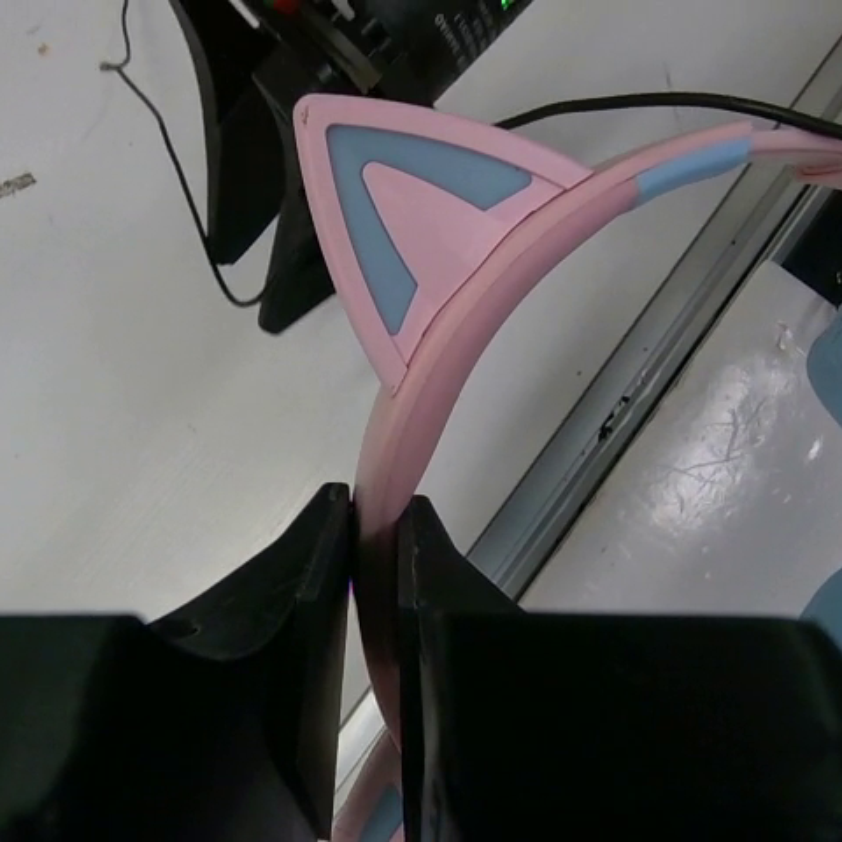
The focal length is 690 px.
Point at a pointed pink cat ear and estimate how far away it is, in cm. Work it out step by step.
Position in the image: (416, 192)
Edges: (298, 106), (476, 267)
Size in pixels = sqrt((476 - 298)**2 + (267 - 106)**2) = 240 px
Physical size ~ 4.0 cm
Distance = focal length * physical size / size in pixels = 690 * 4.0 / 240 = 11.5 cm
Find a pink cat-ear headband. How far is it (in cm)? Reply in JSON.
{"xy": [444, 214], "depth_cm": 11.8}
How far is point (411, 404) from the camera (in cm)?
12.2
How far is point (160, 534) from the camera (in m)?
0.424
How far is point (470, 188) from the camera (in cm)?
11.8
